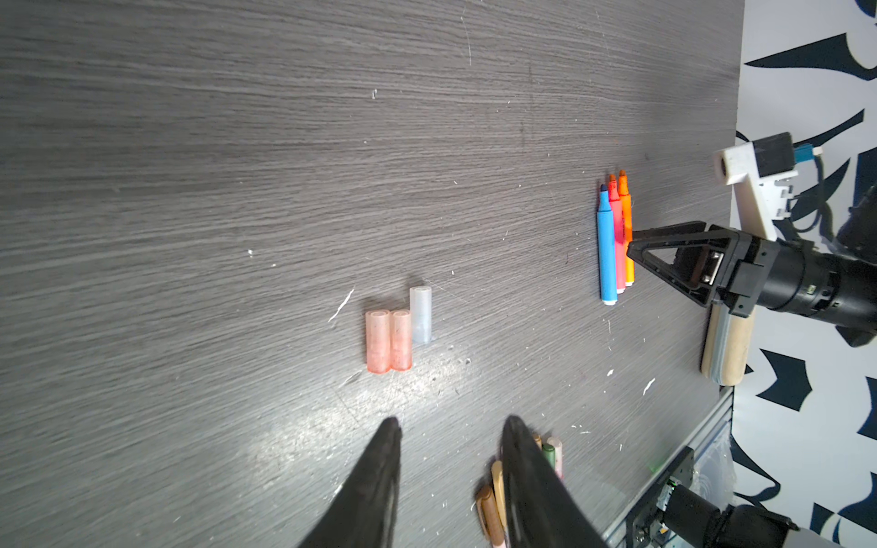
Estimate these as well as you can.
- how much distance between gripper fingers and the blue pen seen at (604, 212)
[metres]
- 0.294 metres.
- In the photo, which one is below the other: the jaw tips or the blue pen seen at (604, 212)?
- The jaw tips.
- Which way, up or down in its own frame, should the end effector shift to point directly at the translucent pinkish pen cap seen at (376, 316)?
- Down.
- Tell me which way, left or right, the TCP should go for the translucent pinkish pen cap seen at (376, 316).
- Left.
